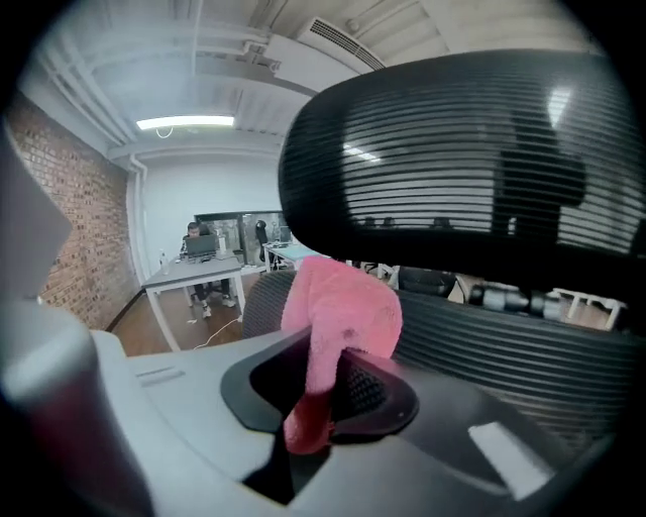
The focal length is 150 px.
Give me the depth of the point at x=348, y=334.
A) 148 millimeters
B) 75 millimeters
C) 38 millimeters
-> B) 75 millimeters
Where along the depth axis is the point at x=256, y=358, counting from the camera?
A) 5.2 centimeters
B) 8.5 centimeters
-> A) 5.2 centimeters
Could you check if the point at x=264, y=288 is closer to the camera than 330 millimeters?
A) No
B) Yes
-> B) Yes
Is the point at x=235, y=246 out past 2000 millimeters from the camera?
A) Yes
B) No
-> A) Yes
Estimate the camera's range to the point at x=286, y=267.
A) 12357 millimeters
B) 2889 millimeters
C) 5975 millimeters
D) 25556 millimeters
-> B) 2889 millimeters
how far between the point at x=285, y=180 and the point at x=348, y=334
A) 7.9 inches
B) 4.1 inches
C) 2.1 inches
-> B) 4.1 inches
